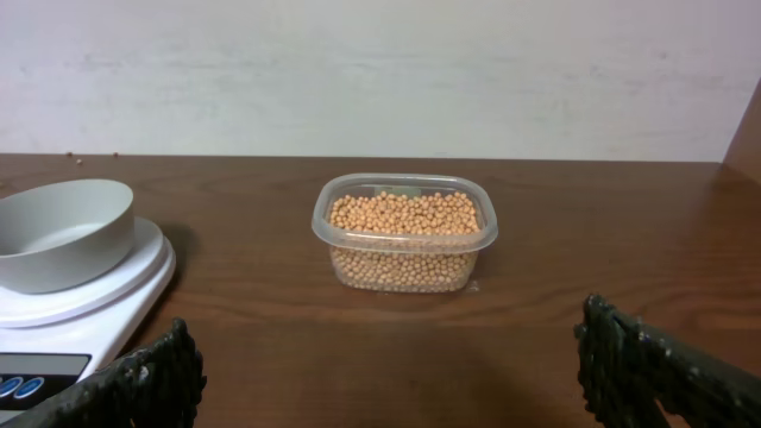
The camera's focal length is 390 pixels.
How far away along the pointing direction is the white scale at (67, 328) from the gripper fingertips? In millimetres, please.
approx. 150 millimetres
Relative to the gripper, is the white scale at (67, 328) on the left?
yes
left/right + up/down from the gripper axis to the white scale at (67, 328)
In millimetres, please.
left 232 millimetres and down 127 millimetres
